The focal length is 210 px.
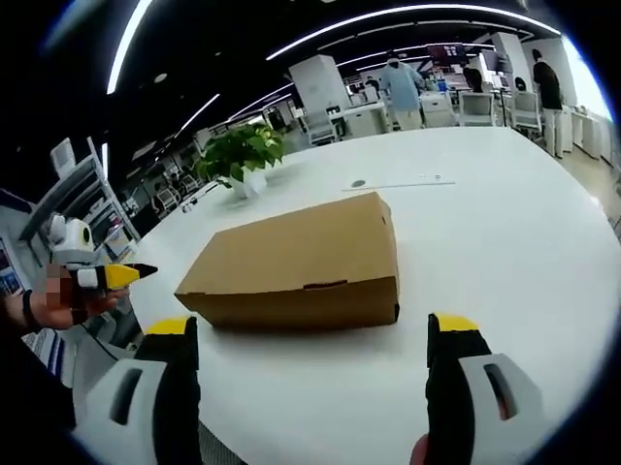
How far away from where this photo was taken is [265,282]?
0.202 metres

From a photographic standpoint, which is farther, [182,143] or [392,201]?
[182,143]

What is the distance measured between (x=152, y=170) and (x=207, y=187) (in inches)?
218.18

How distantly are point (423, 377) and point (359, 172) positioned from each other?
1.812ft

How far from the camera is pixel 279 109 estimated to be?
5616 mm

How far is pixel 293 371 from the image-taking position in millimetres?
195

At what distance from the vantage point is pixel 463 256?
22.9 cm

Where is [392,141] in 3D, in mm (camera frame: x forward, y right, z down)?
(748, 336, -362)

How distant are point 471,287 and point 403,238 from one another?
140 millimetres

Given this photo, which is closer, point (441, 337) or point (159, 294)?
point (441, 337)

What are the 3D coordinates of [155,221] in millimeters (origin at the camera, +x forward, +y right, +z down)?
(2282, -2201, -109)

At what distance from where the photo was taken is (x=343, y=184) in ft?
1.834

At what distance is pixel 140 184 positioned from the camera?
4625mm

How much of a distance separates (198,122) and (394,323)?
7.464 meters

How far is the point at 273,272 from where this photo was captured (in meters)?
0.210

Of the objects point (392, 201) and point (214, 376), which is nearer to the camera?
point (214, 376)

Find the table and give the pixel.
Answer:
[505,242]

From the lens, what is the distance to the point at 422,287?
22.4 cm
